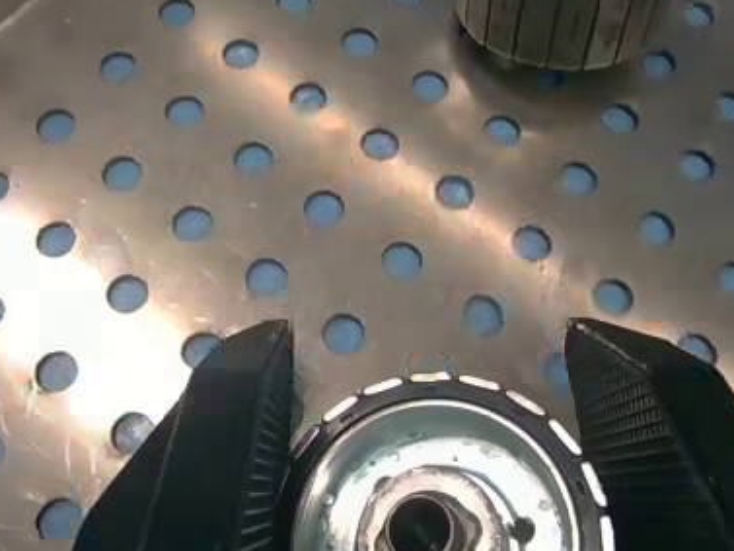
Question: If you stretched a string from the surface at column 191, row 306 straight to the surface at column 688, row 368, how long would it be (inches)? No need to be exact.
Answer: Straight line: 3 inches.

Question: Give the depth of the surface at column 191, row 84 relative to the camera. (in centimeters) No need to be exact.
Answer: The camera is 14 centimeters from the surface at column 191, row 84.

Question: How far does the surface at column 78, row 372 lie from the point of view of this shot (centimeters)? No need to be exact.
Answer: Depth: 12 centimeters.

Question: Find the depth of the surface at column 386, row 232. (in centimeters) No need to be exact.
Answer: It's about 13 centimeters away.

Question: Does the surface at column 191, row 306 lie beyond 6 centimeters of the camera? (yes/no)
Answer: Yes

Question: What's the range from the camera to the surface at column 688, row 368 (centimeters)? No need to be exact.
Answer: That's 9 centimeters.

